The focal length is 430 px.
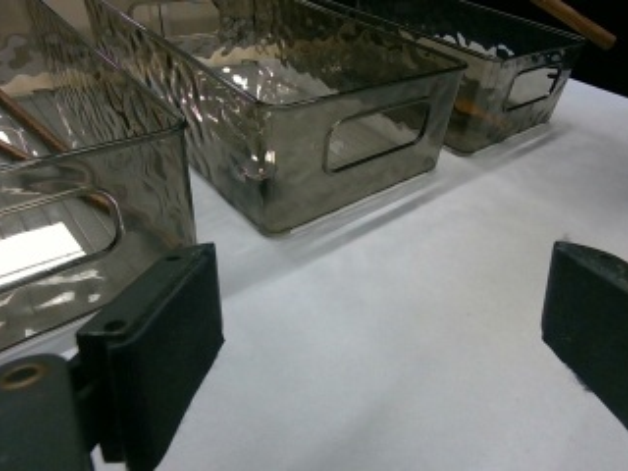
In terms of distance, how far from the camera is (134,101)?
0.683 feet

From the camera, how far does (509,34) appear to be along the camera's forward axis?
1.329ft

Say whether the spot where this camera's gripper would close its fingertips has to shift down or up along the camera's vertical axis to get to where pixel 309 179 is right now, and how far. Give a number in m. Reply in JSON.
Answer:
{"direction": "up", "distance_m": 0.037}

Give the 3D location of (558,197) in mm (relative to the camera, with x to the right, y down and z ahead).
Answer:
(177, -28, 294)

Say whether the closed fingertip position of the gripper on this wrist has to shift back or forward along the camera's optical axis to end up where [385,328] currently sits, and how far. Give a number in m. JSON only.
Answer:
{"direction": "forward", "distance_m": 0.081}

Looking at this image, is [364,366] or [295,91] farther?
[295,91]

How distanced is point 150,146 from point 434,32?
0.414 meters

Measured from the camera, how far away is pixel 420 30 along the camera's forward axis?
1.584 ft

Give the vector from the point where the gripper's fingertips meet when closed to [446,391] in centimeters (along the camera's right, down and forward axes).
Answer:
(3.5, 5.6, 5.7)

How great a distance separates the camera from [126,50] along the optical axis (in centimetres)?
30.5

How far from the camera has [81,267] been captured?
17.3 cm

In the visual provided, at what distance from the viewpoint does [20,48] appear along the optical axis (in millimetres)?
338

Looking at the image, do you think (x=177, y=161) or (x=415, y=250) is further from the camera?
(x=415, y=250)

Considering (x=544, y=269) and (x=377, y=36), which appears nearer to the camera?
(x=544, y=269)

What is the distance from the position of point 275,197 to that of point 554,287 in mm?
154

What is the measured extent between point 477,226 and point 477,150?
10.5 centimetres

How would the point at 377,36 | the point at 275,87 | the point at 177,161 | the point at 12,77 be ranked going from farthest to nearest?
the point at 275,87
the point at 12,77
the point at 377,36
the point at 177,161

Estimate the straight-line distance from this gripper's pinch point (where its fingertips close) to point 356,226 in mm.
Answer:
140

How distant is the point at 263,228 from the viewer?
23.6cm

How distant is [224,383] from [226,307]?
40 mm

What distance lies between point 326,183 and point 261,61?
273mm

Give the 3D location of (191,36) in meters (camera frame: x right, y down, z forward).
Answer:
(-0.114, -0.188, 0.410)

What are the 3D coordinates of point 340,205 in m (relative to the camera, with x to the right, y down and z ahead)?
(0.016, -0.018, 0.257)

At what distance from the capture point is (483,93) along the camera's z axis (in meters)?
0.298

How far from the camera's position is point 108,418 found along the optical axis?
68 millimetres

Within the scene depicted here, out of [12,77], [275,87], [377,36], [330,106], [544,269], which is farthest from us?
[275,87]

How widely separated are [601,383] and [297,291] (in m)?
0.145
